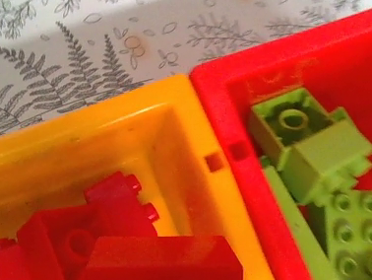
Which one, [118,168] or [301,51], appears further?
[118,168]

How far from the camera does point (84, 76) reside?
0.705ft

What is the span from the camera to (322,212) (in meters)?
0.202

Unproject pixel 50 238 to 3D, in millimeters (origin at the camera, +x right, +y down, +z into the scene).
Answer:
(-53, 39, 144)

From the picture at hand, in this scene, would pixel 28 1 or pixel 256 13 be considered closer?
pixel 28 1

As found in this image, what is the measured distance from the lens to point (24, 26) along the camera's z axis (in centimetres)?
21.5

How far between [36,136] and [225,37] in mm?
151

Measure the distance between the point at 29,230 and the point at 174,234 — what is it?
7.6cm

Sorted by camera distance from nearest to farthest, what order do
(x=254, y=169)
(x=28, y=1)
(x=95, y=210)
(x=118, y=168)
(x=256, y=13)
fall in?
1. (x=254, y=169)
2. (x=95, y=210)
3. (x=118, y=168)
4. (x=28, y=1)
5. (x=256, y=13)

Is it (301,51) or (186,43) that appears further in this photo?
(186,43)

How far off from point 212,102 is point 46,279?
0.095 metres

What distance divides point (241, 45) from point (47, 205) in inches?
5.81

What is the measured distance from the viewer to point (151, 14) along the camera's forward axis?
235mm

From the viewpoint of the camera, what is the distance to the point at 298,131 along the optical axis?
0.197m

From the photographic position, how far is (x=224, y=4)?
0.813 ft

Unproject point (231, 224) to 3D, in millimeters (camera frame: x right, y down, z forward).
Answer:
(15, 29, 130)

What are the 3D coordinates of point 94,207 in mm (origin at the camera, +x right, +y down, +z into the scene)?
(-39, 29, 160)

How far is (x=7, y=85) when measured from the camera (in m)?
0.204

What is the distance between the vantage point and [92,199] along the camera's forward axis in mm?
165

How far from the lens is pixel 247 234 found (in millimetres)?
131

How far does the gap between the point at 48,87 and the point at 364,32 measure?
154 mm

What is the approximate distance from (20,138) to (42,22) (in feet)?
0.393

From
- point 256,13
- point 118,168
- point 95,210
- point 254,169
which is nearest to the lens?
point 254,169
